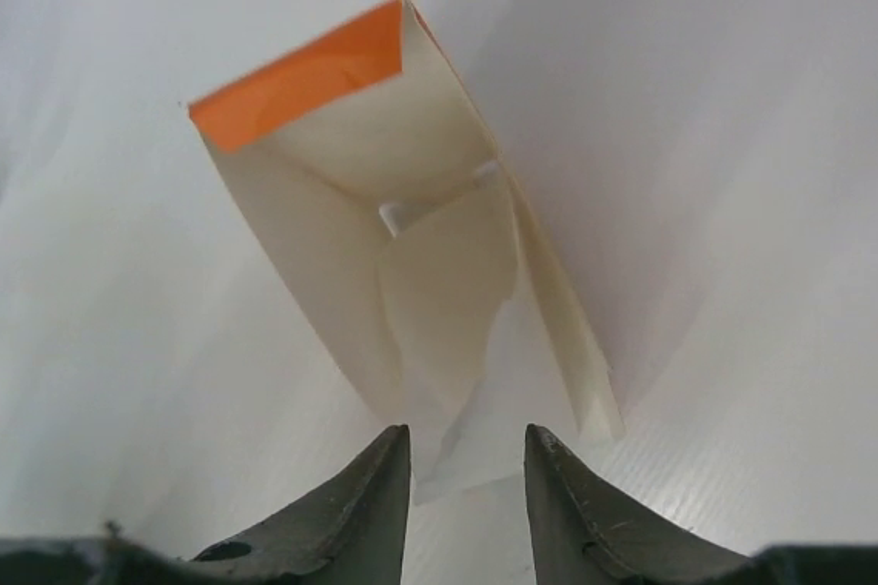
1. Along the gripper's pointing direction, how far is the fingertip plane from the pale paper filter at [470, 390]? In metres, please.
0.066
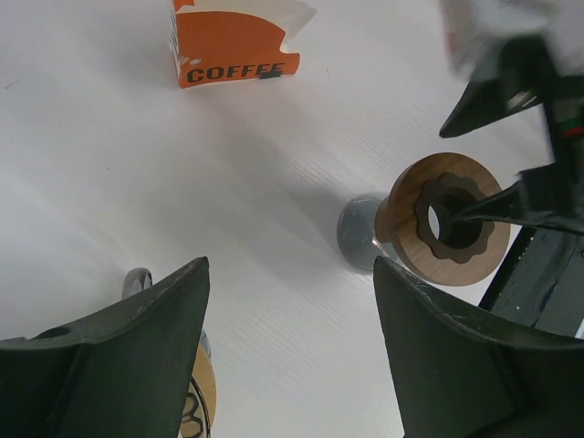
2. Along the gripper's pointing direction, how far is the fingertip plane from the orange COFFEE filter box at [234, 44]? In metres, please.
0.231
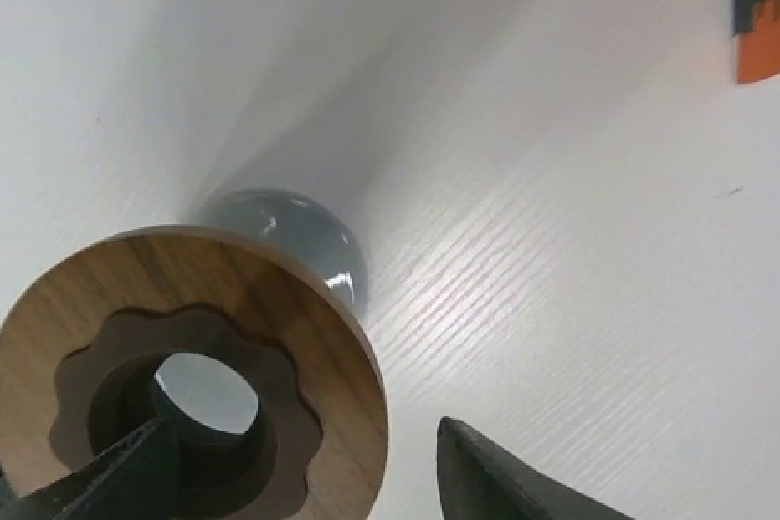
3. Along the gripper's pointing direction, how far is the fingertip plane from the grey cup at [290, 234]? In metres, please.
0.132
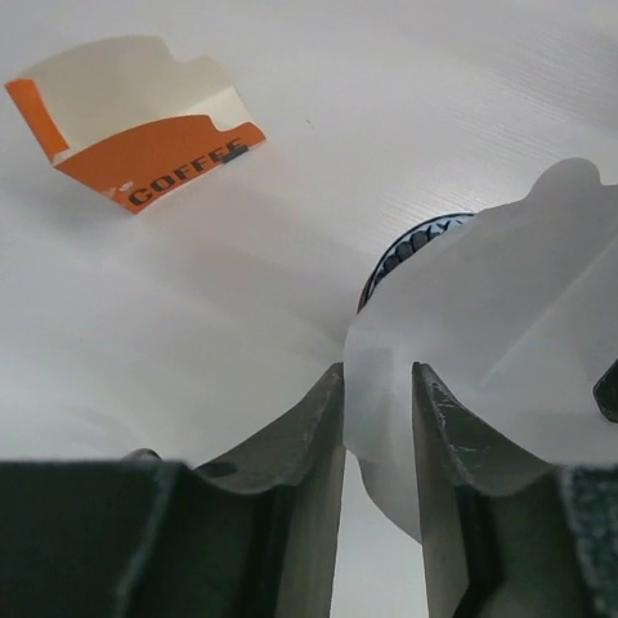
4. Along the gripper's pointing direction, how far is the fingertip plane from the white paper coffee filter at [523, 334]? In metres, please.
0.034
